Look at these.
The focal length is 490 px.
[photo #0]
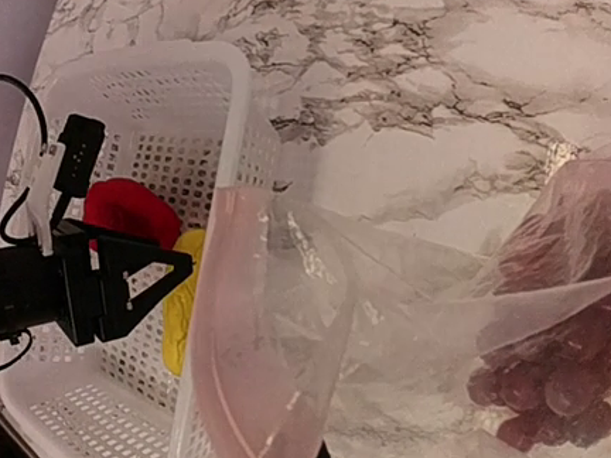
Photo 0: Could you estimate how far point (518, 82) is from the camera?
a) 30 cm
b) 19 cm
a) 30 cm
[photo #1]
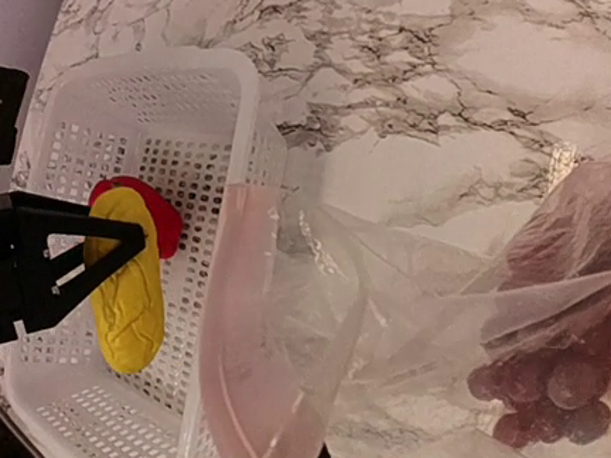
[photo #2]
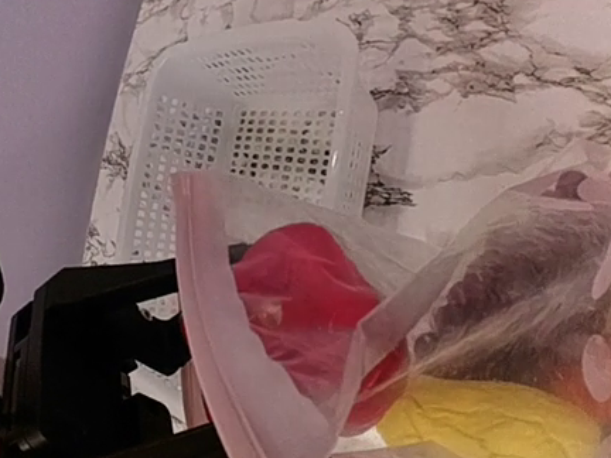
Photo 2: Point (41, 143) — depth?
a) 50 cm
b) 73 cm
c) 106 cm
b) 73 cm
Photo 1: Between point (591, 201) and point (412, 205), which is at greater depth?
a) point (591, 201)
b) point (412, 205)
b) point (412, 205)
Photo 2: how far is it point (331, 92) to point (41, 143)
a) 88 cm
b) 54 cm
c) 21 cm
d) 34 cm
b) 54 cm
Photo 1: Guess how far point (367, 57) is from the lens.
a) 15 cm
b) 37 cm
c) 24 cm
b) 37 cm
